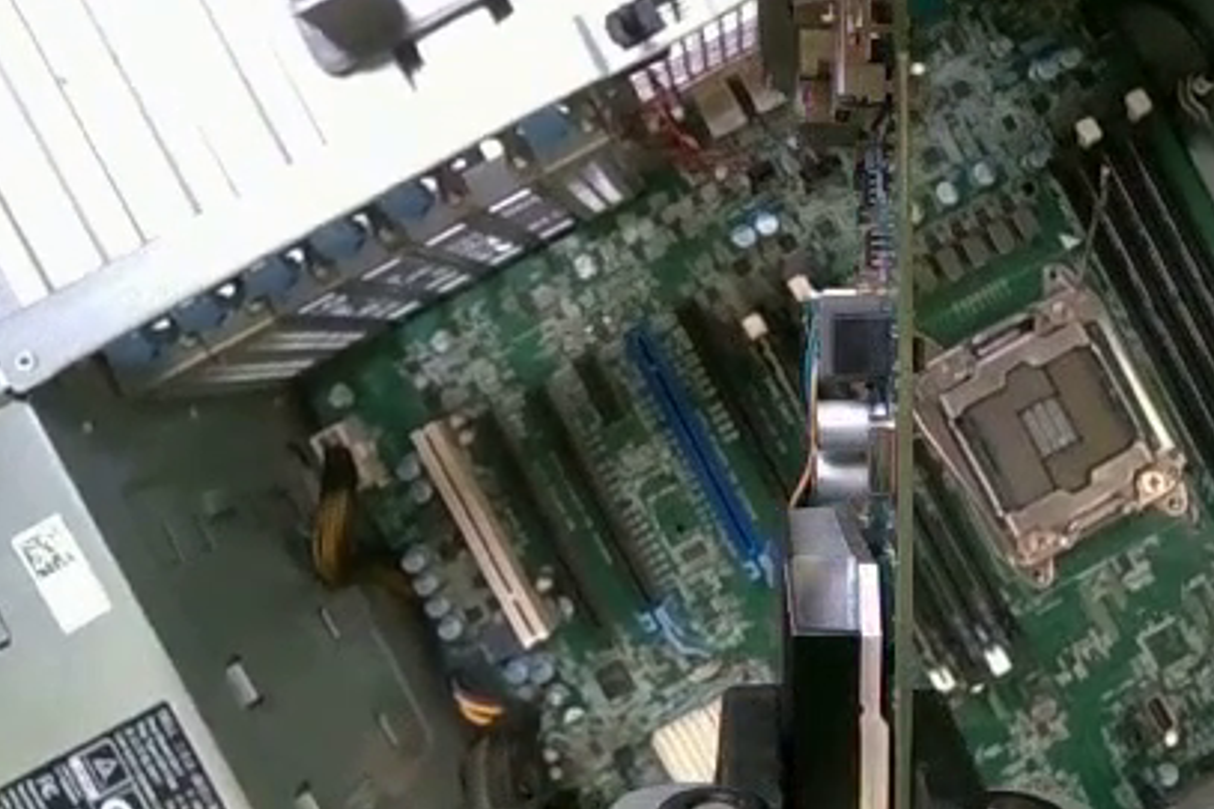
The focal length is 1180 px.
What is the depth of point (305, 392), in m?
0.419
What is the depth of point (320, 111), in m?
0.440
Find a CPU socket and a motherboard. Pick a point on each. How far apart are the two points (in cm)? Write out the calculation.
CPU socket: pixel (1039, 416), depth ≈ 42.4 cm
Motherboard: pixel (1158, 580), depth ≈ 42.7 cm
Difference in the image plane ≈ 7.4 cm
Depth difference = 42.7 - 42.4 = 0.3 cm
Total distance = √(difference in the image plane² + depth difference²) = √(7.4² + 0.3²) = 7.4 cm
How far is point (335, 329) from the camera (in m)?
0.373
